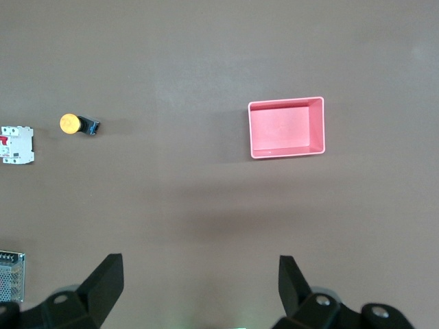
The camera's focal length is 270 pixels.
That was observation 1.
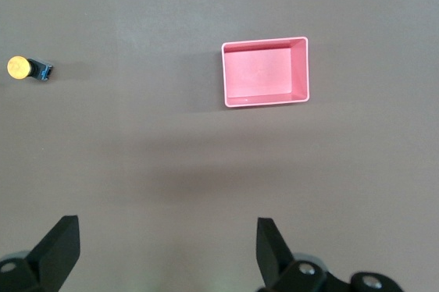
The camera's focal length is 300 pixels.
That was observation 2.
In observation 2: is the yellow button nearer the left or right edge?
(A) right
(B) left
B
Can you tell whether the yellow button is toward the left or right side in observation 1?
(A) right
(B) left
B
